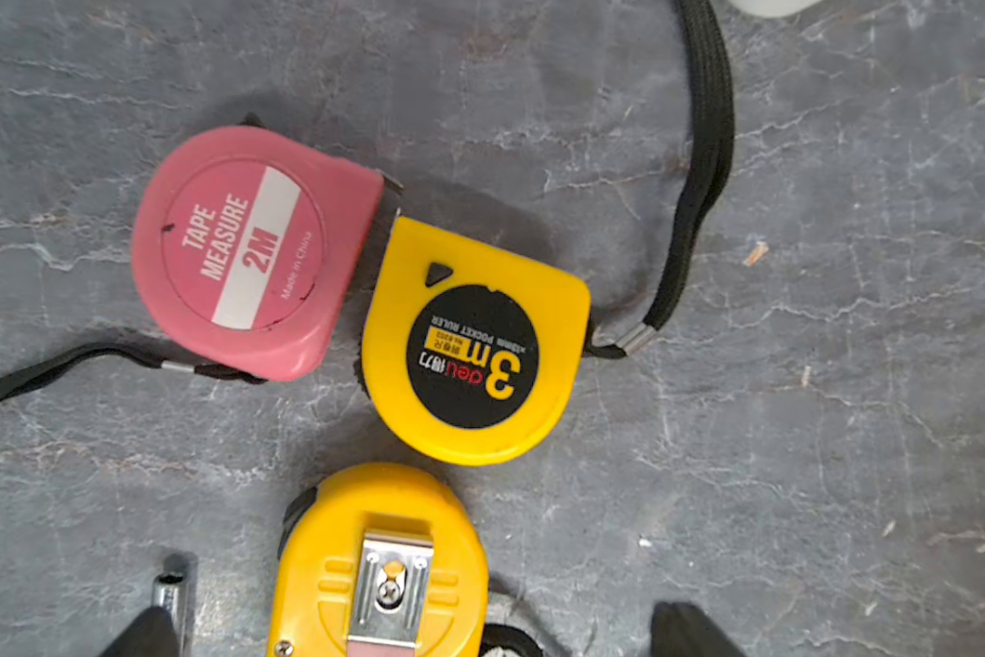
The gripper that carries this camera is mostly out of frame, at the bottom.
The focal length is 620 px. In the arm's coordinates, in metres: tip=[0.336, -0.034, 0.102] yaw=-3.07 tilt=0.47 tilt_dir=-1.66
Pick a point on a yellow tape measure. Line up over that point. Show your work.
Yellow tape measure: pixel (381, 584)
Where the gripper would land: (386, 494)
Error right in the picture ≈ -0.002 m
Error up in the picture ≈ -0.022 m
Picture right, in the arm's axes = (cos(yaw), sin(yaw)) = (cos(-3.07), sin(-3.07)) = (-0.997, -0.072)
Picture up, in the arm's axes = (-sin(yaw), cos(yaw)) = (0.072, -0.997)
Move = error right × picture right + error up × picture up = -0.002 × (-0.997, -0.072) + (-0.022) × (0.072, -0.997) = (0.000, 0.022) m
New position = tip + move = (0.336, -0.034) + (0.000, 0.022) = (0.336, -0.012) m
Distance to move = √(0.000² + 0.022²) = 0.022 m
Already lined up (within 0.02 m)? 0.022 ≥ 0.02, so no
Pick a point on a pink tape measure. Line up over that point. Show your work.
Pink tape measure: pixel (251, 256)
Where the gripper would land: (386, 494)
Error right in the picture ≈ -0.035 m
Error up in the picture ≈ 0.060 m
Picture right, in the arm's axes = (cos(yaw), sin(yaw)) = (cos(-3.07), sin(-3.07)) = (-0.997, -0.072)
Picture up, in the arm's axes = (-sin(yaw), cos(yaw)) = (0.072, -0.997)
Move = error right × picture right + error up × picture up = -0.035 × (-0.997, -0.072) + 0.060 × (0.072, -0.997) = (0.039, -0.057) m
New position = tip + move = (0.336, -0.034) + (0.039, -0.057) = (0.375, -0.091) m
Distance to move = √(0.039² + (-0.057)²) = 0.069 m
Already lined up (within 0.02 m)? 0.069 ≥ 0.02, so no
